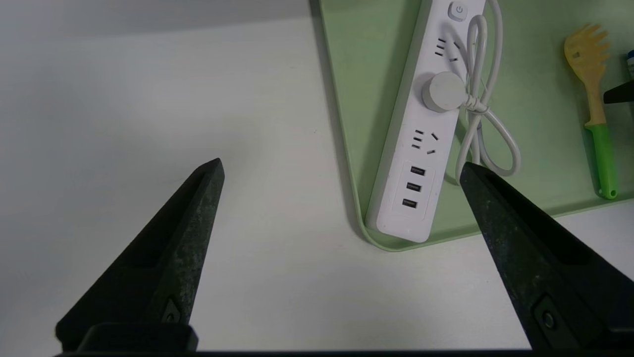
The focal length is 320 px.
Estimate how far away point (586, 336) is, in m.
0.07
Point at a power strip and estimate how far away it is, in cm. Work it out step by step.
Position in the image: (410, 175)
Opposite edges: (394, 106), (456, 122)
Size in the image = √((456 - 394)² + (122 - 106)²) = 64 px
True size ≈ 5.4 cm
Distance = focal length · true size / size in the image = 320 · 5.4 / 64 = 27.0 cm
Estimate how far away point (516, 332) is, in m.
0.30
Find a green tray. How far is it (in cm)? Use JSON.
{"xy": [538, 102], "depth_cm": 32.1}
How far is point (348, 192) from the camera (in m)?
0.29
